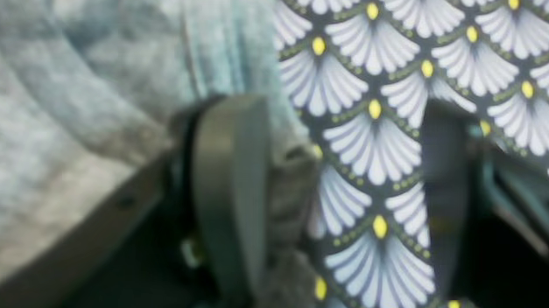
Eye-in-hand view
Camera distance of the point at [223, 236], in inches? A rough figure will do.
4 in
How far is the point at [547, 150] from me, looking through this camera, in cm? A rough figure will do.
15 cm
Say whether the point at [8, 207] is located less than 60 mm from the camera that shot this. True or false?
false
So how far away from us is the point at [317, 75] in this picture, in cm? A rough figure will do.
16 cm
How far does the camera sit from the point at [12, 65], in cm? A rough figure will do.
12 cm
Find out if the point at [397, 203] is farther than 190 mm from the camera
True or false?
false
